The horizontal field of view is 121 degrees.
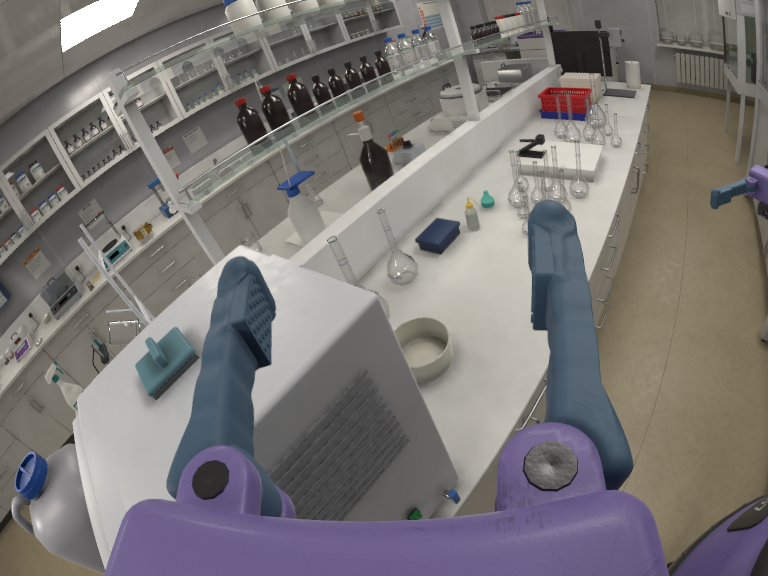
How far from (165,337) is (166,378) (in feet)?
0.225

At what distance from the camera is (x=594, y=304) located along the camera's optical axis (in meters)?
1.352

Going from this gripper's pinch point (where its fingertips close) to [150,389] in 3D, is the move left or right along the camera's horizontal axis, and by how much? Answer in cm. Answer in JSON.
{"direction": "left", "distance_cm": 23.8}

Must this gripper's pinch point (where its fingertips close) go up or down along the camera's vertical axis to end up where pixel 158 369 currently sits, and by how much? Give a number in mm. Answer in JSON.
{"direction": "down", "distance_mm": 97}

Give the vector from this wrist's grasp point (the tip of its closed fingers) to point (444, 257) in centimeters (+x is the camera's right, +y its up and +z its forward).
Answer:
(19.9, 9.0, 106.6)

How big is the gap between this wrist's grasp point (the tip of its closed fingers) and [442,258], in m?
1.086

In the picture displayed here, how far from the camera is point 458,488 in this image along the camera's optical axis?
63.8 centimetres

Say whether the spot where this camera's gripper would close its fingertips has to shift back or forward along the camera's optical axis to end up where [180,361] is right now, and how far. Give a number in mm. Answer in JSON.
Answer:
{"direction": "forward", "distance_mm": 191}

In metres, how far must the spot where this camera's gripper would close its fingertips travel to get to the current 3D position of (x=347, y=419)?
0.253

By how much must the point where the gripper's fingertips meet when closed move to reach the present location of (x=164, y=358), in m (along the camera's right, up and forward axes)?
(-0.228, -0.084, 0.187)

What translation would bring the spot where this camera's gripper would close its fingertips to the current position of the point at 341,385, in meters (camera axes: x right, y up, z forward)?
(-0.042, -0.101, 0.190)

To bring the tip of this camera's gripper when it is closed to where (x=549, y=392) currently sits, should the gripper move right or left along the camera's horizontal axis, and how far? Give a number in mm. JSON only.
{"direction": "right", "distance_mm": 34}

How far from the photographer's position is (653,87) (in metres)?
4.063

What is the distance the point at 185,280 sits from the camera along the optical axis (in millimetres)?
2747

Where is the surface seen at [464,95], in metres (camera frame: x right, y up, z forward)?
(0.377, 0.901, 1.517)

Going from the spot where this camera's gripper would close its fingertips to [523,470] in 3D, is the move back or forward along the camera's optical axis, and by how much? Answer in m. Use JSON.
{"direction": "back", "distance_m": 0.084}

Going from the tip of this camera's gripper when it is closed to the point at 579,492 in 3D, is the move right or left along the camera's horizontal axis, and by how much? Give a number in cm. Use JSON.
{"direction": "right", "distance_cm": 2.8}

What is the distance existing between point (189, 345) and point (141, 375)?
0.071 m

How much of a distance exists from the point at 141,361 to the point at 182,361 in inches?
2.95

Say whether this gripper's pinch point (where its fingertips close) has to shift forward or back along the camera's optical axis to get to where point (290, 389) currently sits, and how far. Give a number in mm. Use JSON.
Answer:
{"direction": "forward", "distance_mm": 147}
